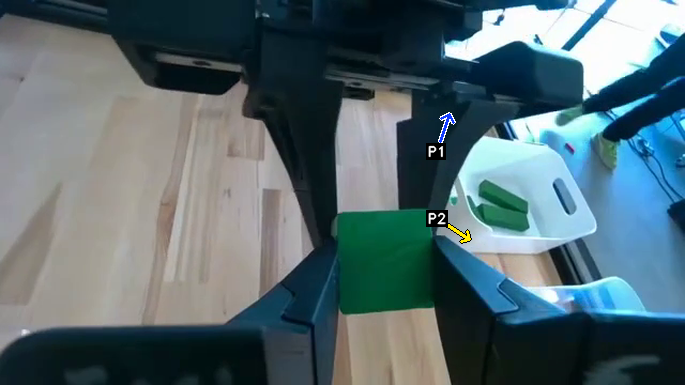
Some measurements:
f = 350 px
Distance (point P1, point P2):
0.29 m
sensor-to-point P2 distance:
0.41 m
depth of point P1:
0.16 m
